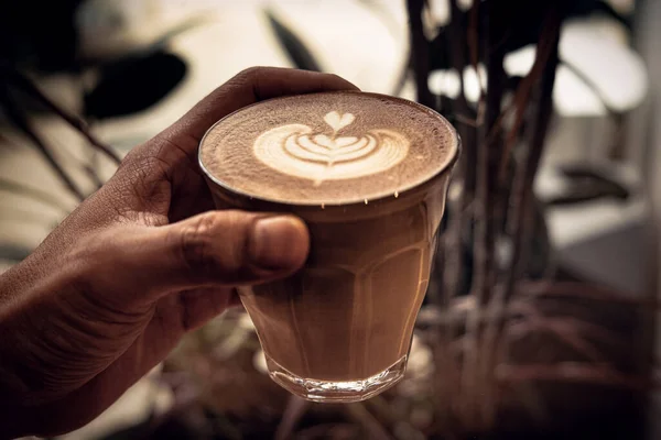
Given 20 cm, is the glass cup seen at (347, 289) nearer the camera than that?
No
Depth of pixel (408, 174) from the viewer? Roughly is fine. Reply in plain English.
Pixel (408, 174) is at a depth of 29 cm.
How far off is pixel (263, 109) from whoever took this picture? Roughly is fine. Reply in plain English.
The estimated depth of pixel (263, 109) from the camera is 34 cm.
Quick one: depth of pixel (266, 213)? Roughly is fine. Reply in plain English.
Measured from the camera, pixel (266, 213) is 28 cm away.
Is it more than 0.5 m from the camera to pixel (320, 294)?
No
